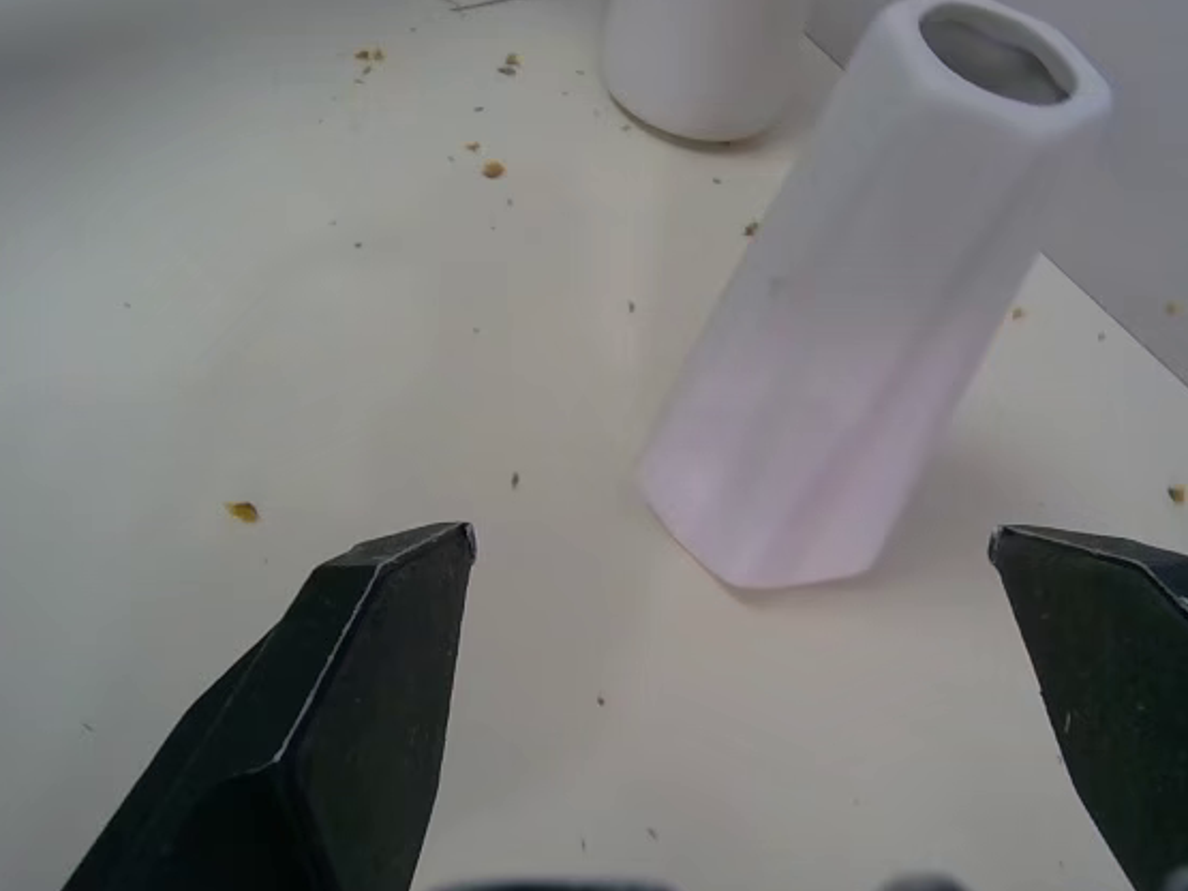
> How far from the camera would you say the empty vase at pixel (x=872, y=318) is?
169 millimeters.
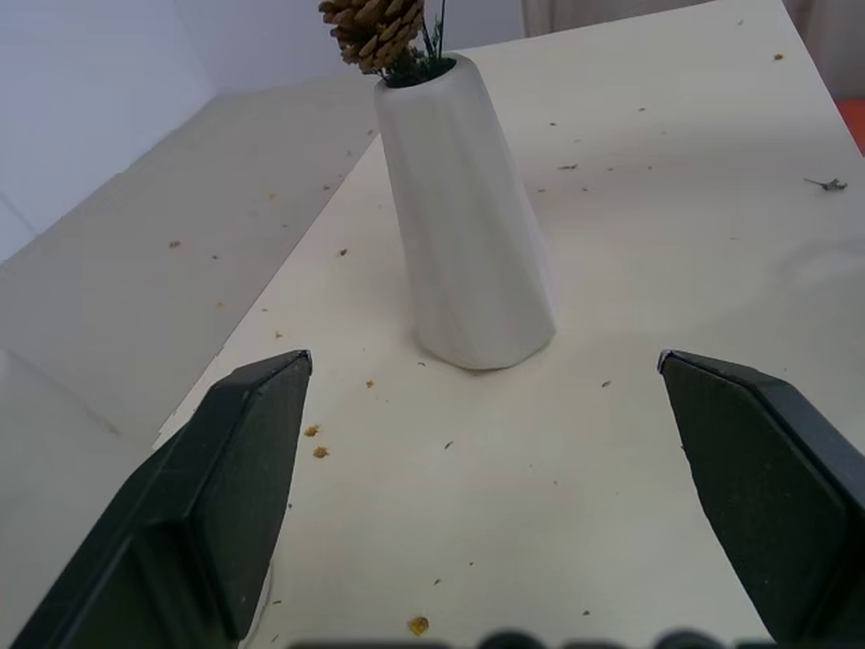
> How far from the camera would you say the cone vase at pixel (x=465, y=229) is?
224 millimeters.
